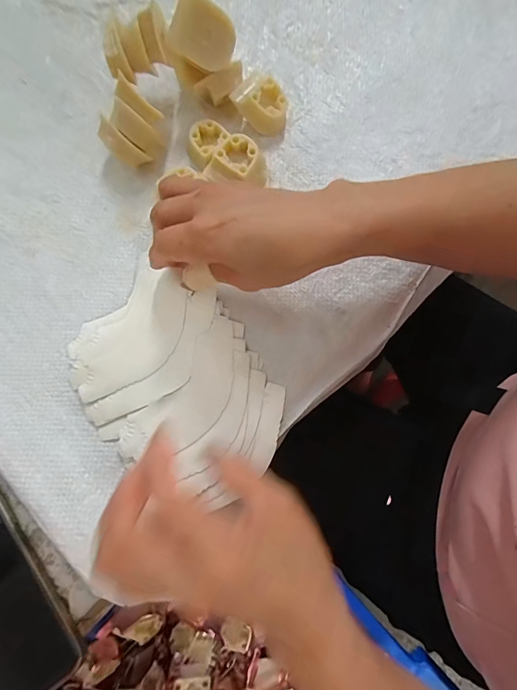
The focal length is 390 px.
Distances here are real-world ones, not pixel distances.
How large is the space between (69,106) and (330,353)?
1.048 ft

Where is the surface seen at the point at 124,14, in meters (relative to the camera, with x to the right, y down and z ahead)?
(-0.124, -0.312, 0.385)

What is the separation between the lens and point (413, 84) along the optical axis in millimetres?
358

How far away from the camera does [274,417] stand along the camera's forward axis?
11.08 inches

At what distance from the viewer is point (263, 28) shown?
0.376 m

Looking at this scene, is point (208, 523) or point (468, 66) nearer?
point (208, 523)

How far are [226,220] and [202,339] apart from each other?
9.9cm

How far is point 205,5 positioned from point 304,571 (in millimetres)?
378

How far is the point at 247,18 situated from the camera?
382mm

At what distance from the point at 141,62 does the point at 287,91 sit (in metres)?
0.125

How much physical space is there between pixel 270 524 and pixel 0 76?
0.445 m

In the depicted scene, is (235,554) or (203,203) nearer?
(235,554)

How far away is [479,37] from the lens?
36.8 cm

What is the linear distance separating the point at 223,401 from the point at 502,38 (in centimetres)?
43.4

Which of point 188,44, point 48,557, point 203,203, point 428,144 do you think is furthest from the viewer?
point 428,144

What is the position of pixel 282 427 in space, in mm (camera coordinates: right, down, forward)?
(18, 62, 281)

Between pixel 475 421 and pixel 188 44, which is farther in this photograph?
pixel 475 421

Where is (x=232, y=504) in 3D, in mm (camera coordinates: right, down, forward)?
(-12, 79, 190)

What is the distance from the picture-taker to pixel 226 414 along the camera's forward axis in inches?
10.94

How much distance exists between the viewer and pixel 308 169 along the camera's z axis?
0.338 m

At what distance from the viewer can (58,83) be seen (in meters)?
0.369

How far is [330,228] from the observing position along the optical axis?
220mm

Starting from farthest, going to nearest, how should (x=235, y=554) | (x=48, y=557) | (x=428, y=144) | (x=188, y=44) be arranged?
(x=428, y=144) > (x=188, y=44) > (x=48, y=557) > (x=235, y=554)
